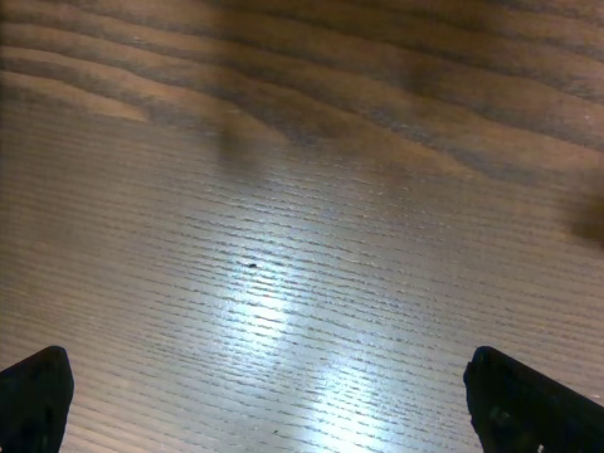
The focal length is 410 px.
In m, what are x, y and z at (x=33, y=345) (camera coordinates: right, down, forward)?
(-0.139, 0.062, 0.198)

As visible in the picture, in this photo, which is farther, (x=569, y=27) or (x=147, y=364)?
(x=147, y=364)

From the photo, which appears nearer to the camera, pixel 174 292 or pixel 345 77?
pixel 345 77

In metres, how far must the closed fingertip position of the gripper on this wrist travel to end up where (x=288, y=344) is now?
0.097

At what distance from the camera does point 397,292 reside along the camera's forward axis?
18.0 cm

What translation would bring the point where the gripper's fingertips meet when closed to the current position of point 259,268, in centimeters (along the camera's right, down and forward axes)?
(-0.9, -1.5, 8.7)

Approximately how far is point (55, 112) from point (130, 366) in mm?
126

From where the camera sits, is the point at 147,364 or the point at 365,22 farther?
the point at 147,364

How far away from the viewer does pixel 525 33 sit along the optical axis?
155 mm

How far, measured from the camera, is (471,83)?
6.29 inches

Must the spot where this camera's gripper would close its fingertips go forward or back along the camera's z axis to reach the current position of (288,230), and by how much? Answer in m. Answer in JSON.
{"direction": "forward", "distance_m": 0.082}

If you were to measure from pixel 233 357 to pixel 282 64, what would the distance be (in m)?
0.133

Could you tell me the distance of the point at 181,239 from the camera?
18.0cm

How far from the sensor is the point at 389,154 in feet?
0.548

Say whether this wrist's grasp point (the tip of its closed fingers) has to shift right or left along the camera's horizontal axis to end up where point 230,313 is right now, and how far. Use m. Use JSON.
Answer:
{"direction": "left", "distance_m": 0.023}

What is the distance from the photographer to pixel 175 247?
181mm

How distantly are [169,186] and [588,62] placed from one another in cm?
16.7

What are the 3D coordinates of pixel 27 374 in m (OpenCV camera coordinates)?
(-0.056, 0.030, 0.077)

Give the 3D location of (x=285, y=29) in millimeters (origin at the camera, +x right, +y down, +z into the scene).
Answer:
(-7, -76, 158)

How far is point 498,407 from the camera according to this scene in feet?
0.274

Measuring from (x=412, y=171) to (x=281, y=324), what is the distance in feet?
0.286

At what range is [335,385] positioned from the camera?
193 mm

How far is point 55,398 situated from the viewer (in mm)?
87

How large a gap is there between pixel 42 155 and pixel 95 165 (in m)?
0.026

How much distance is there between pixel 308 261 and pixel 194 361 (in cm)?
7.6
